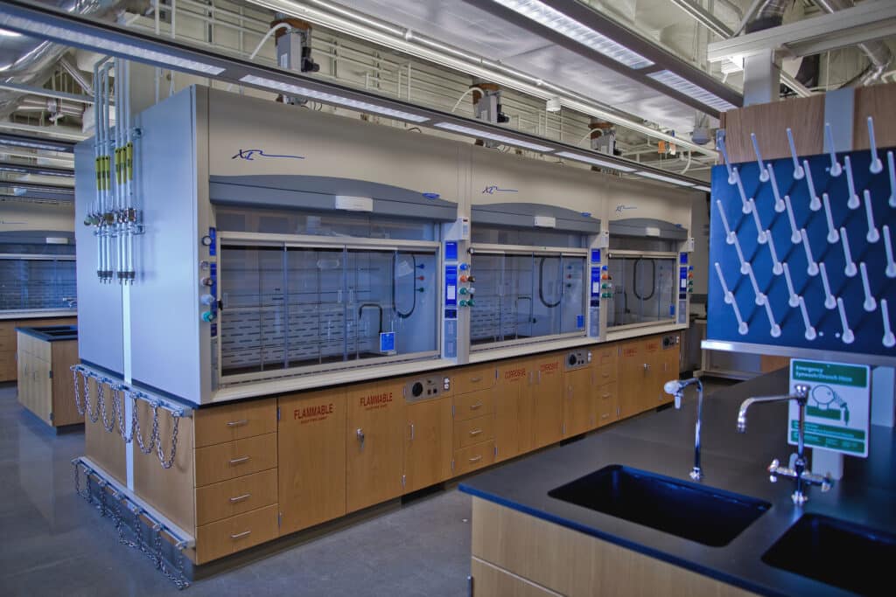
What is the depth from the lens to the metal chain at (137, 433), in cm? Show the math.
Edge pixels: (145, 397), (145, 453)
Actual size across the line of sight ≈ 32.9 cm
Size in pixels = 453 - 397 = 56 px
Focal length ≈ 590 px
Depth = focal length · actual size / size in pixels = 590 · 32.9 / 56 = 346.6 cm
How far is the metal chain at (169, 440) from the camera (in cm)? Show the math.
Edge pixels: (169, 411), (162, 467)
Actual size across the line of sight ≈ 30.6 cm
Size in pixels = √((169 - 162)² + (467 - 411)²) = 56 px
Depth = focal length · actual size / size in pixels = 590 · 30.6 / 56 = 322.4 cm
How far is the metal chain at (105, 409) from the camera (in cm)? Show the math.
Edge pixels: (105, 380), (108, 432)
Actual size across the line of sight ≈ 35.9 cm
Size in pixels = √((108 - 105)² + (432 - 380)²) = 52 px
Depth = focal length · actual size / size in pixels = 590 · 35.9 / 52 = 407.3 cm
